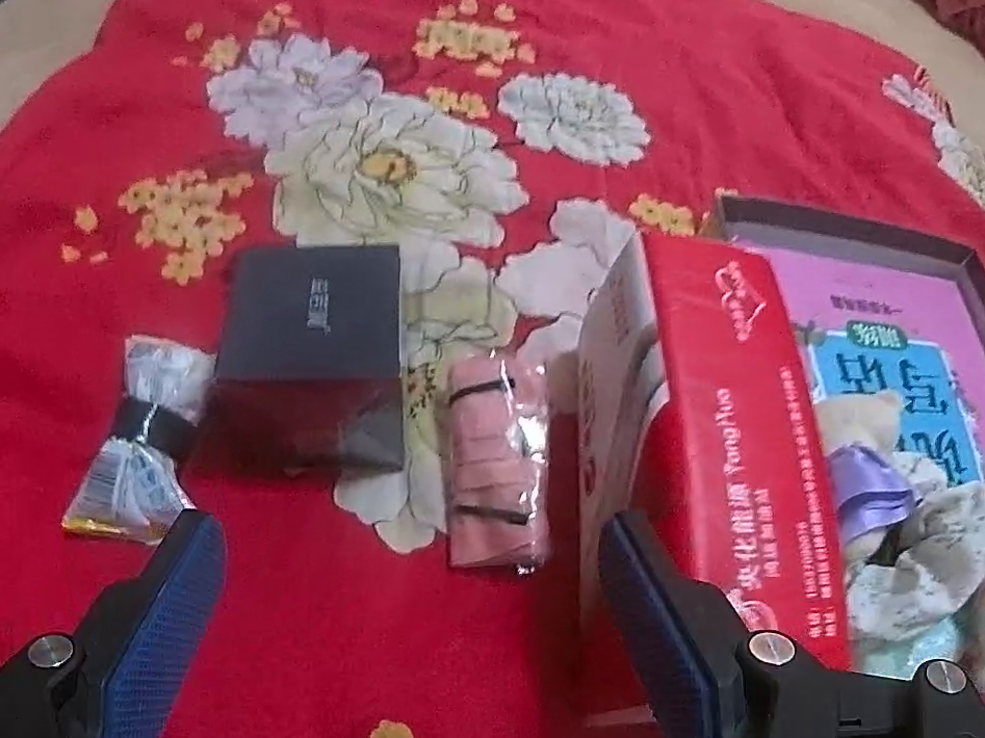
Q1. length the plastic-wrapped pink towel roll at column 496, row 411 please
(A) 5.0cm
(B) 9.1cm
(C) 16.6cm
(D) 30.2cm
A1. B

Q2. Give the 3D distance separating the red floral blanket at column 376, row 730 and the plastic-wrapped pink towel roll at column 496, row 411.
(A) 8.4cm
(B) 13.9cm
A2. B

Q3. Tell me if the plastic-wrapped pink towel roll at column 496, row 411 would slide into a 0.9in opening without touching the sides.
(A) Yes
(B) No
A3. B

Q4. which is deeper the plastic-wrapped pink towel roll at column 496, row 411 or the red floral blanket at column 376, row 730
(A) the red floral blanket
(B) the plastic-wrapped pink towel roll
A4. B

